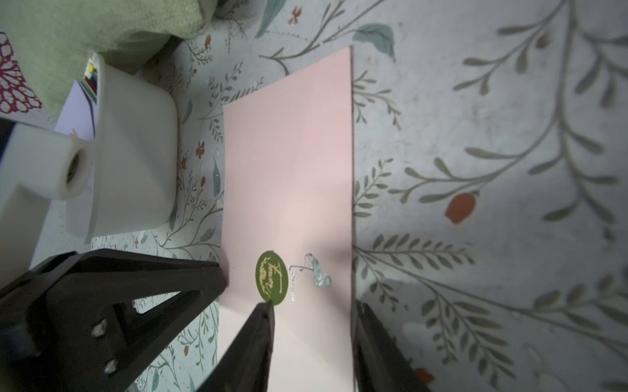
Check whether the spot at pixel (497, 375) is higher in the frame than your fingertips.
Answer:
no
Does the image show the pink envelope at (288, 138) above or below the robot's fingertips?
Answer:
above
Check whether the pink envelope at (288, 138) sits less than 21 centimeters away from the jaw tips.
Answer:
yes
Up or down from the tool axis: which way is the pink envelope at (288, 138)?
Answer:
up
